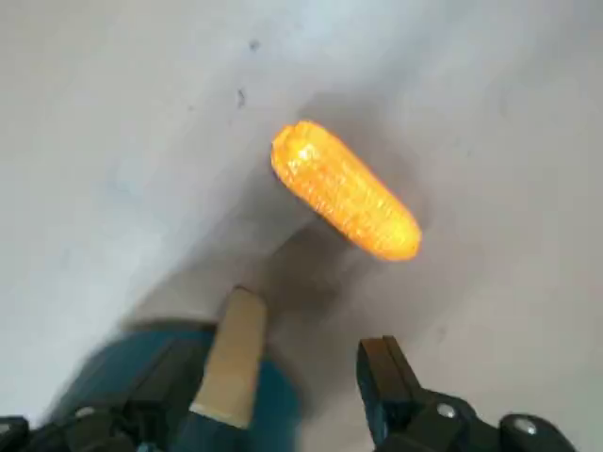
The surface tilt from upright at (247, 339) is 0°.
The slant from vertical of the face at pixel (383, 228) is 79°.
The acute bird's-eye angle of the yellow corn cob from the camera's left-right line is 44°.
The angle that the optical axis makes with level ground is 67°.
